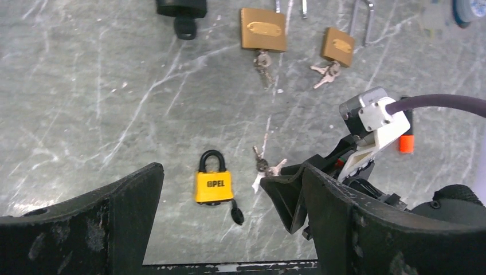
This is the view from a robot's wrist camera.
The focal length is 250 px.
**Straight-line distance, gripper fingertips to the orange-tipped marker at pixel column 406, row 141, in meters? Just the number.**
0.445

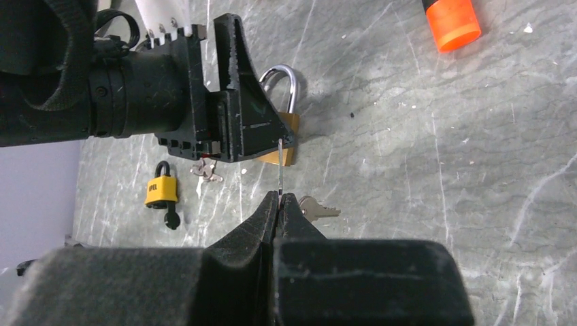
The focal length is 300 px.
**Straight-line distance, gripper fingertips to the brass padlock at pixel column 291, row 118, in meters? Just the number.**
0.140

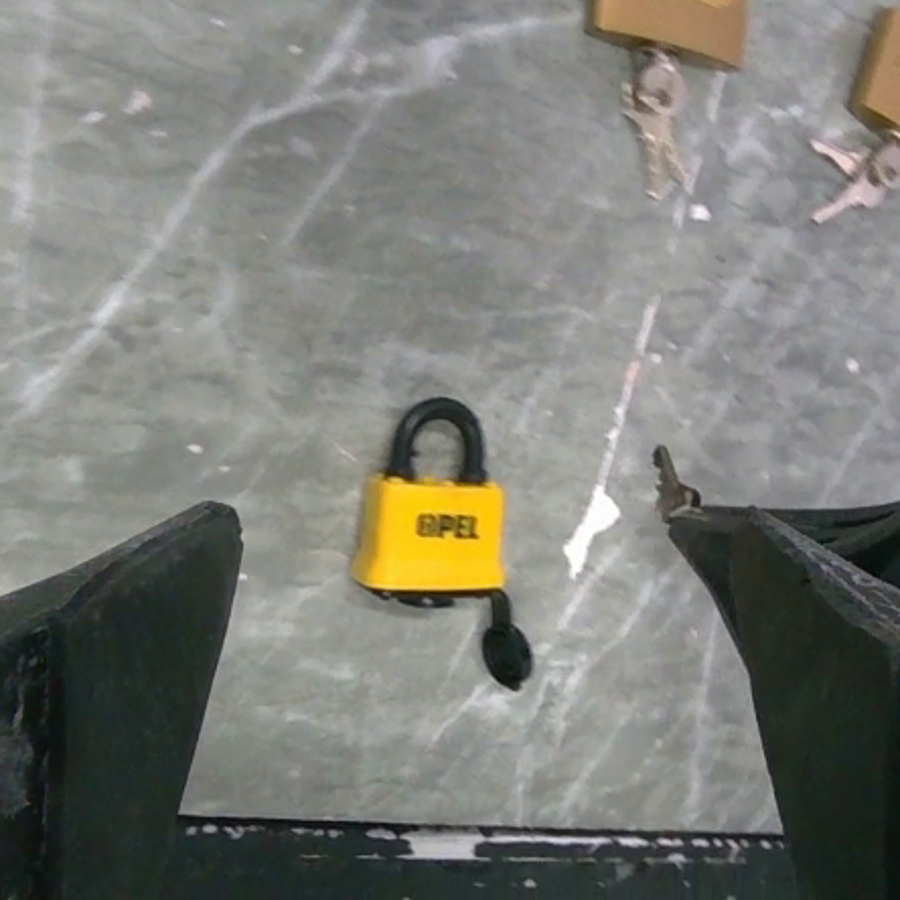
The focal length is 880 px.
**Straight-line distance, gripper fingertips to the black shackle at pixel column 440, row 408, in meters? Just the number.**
0.146

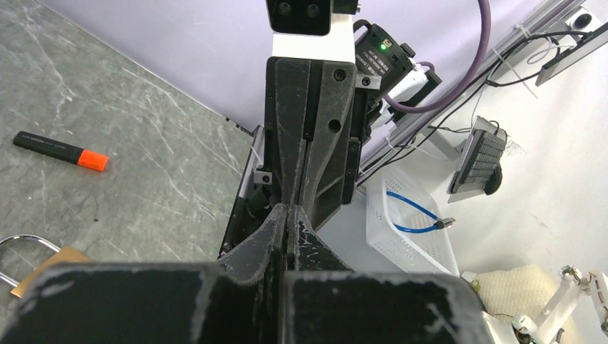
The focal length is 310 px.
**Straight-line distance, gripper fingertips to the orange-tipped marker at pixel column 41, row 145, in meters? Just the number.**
0.438

